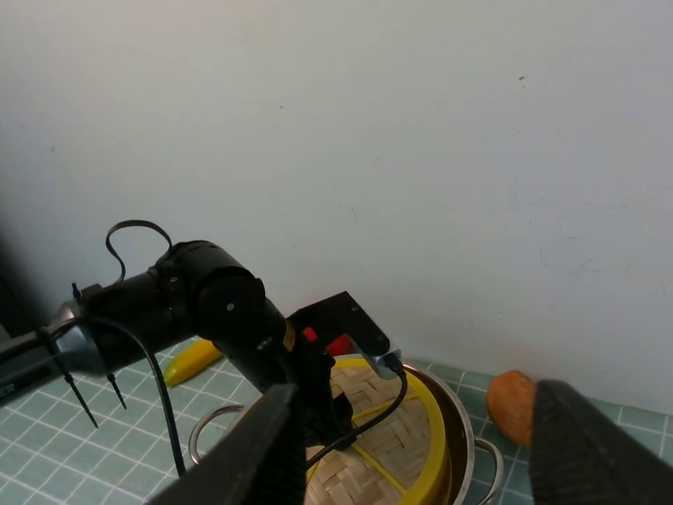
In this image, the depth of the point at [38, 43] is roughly 81.2cm.
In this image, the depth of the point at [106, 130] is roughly 85.4cm.
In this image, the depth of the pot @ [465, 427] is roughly 64.8cm.
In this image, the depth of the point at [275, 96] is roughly 68.0cm.
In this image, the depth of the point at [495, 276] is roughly 68.4cm.
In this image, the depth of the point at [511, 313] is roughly 70.6cm.
